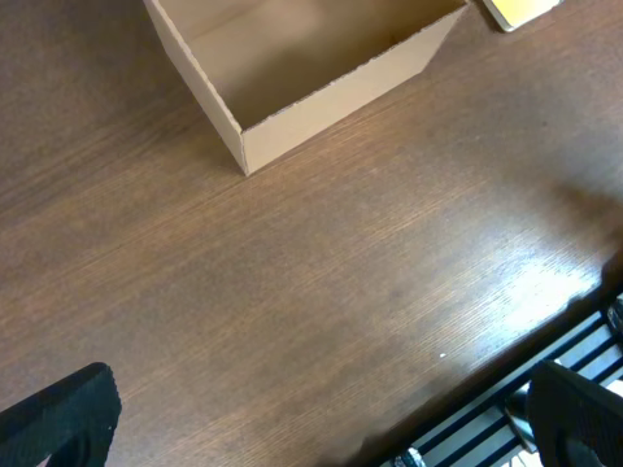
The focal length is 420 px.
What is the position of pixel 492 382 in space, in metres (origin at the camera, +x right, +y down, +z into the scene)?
(0.161, 0.132, 0.367)

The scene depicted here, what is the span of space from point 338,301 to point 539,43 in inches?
12.84

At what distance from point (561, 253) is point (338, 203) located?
218mm

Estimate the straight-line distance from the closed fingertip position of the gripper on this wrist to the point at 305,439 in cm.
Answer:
28.6

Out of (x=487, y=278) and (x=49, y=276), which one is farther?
(x=487, y=278)

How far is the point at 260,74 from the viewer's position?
379 millimetres

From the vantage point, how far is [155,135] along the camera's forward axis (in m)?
0.36

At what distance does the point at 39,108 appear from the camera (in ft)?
1.17

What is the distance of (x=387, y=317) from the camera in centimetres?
36.5

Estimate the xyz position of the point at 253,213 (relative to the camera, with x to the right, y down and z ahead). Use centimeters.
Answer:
(-4.9, -1.7, 36.4)

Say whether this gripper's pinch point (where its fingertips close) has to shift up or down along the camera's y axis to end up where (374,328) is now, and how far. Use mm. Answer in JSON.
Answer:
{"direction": "down", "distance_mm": 49}

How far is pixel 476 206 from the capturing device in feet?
1.26

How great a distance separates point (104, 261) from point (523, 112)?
1.323 feet

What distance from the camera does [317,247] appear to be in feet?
1.20

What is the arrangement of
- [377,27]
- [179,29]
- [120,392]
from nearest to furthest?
[120,392] < [179,29] < [377,27]

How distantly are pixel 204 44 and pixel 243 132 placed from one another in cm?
16.0

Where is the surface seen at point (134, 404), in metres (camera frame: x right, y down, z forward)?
(-0.140, 0.136, 0.338)

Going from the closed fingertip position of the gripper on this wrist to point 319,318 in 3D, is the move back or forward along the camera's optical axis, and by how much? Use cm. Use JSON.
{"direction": "forward", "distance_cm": 26.4}

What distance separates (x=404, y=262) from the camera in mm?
372

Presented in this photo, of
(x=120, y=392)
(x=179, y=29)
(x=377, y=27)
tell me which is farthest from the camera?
(x=377, y=27)

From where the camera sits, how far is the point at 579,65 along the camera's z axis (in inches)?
16.21

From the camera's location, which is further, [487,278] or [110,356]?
[487,278]

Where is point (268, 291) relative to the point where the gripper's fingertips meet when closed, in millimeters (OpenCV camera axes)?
(-39, 15, 263)

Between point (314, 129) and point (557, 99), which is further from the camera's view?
point (557, 99)

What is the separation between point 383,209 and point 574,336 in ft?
0.68

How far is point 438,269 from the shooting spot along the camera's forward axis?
0.37 metres

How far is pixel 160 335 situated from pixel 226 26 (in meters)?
0.28
